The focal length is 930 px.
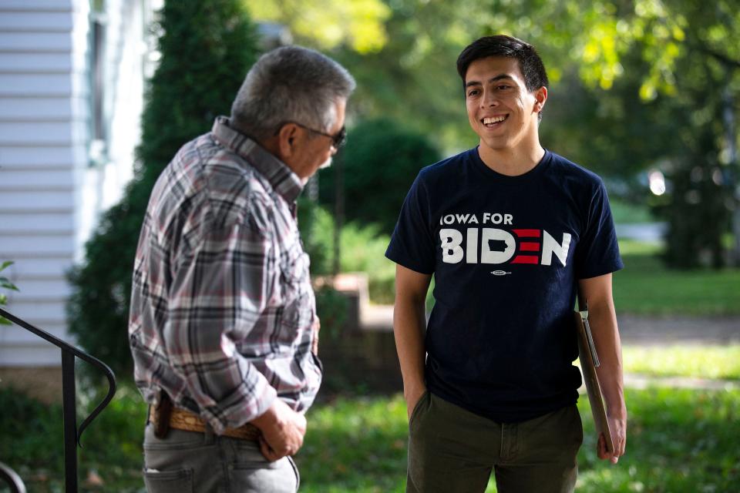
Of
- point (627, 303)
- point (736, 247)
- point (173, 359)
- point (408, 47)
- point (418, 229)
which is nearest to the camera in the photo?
point (173, 359)

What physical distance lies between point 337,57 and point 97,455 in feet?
62.9

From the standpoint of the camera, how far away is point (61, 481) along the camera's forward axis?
18.4ft

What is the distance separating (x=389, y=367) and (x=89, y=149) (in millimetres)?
3431

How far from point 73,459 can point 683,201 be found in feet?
68.8

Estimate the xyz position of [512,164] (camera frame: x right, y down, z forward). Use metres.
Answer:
(0.46, -0.27, 3.01)

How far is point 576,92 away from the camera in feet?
89.1

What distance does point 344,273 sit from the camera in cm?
1188

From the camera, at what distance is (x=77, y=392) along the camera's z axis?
6824 mm

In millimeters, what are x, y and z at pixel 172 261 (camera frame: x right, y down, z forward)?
(-497, 38, 2330)

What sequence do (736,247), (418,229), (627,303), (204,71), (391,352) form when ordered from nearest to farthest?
(418,229), (204,71), (391,352), (627,303), (736,247)

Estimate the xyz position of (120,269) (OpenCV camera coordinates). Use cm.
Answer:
(-182, 17, 678)

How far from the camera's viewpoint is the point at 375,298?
11977 millimetres

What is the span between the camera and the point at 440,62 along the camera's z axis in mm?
28219

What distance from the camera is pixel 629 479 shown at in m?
5.44

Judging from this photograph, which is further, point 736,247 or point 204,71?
point 736,247

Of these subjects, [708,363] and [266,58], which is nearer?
[266,58]

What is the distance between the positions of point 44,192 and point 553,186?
5.19m

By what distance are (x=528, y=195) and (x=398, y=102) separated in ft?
81.7

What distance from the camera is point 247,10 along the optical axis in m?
6.77

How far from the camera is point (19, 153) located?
23.4ft

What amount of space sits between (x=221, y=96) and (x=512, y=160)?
13.3ft

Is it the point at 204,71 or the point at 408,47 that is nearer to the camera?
the point at 204,71
